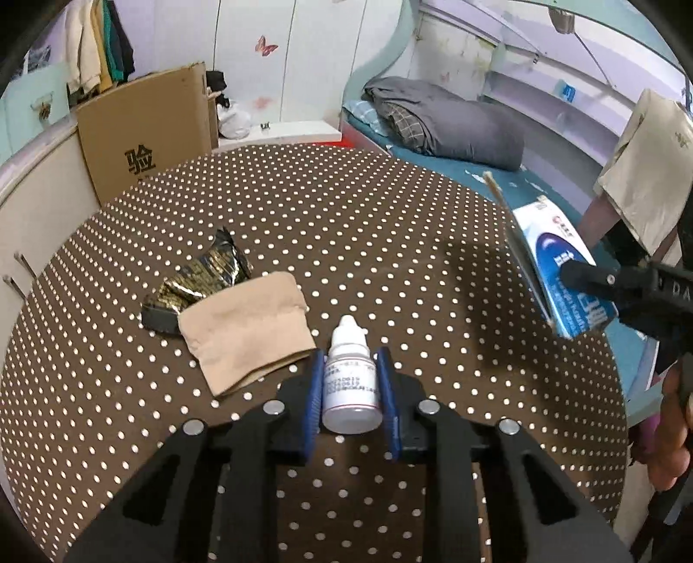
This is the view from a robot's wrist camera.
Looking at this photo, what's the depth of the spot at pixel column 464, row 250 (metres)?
0.210 metres
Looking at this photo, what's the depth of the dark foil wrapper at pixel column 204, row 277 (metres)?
0.134 metres
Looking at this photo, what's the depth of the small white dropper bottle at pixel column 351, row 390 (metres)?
0.098 metres
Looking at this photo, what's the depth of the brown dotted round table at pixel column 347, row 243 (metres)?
0.192 metres
